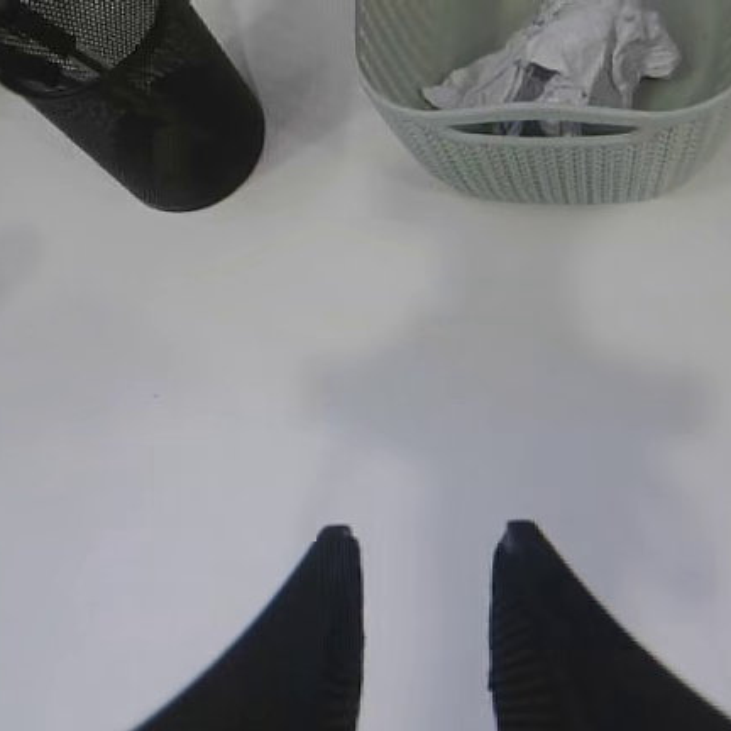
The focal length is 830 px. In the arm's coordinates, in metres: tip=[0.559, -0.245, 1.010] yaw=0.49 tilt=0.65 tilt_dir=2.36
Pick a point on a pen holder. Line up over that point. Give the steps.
Pen holder: at (151, 100)
Spot straight below the gripper: (533, 538)
Gap right in the picture ~ -0.145 m
Gap up in the picture ~ 0.177 m
Picture right, in the arm's axes = (cos(yaw), sin(yaw)) = (cos(0.49), sin(0.49)) = (0.882, 0.471)
Picture up, in the arm's axes = (-sin(yaw), cos(yaw)) = (-0.471, 0.882)
Move = gap right * picture right + gap up * picture up = -0.145 * (0.882, 0.471) + 0.177 * (-0.471, 0.882) = (-0.211, 0.088) m
Goal = tip + move = (0.559, -0.245) + (-0.211, 0.088) = (0.348, -0.157) m
Length of the move = sqrt((-0.211)**2 + 0.088**2) = 0.229 m
Lined up before moving (within 0.02 m)? 0.229 >= 0.02, so no
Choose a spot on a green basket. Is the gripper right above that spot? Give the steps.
Green basket: at (637, 153)
Spot straight below the gripper: (533, 538)
Gap right in the picture ~ 0.046 m
Gap up in the picture ~ 0.137 m
Picture right, in the arm's axes = (cos(yaw), sin(yaw)) = (cos(0.49), sin(0.49)) = (0.882, 0.471)
Picture up, in the arm's axes = (-sin(yaw), cos(yaw)) = (-0.471, 0.882)
Move = gap right * picture right + gap up * picture up = 0.046 * (0.882, 0.471) + 0.137 * (-0.471, 0.882) = (-0.024, 0.143) m
Goal = tip + move = (0.559, -0.245) + (-0.024, 0.143) = (0.535, -0.102) m
Length of the move = sqrt((-0.024)**2 + 0.143**2) = 0.145 m
Lined up (within 0.02 m)? 0.145 >= 0.02, so no
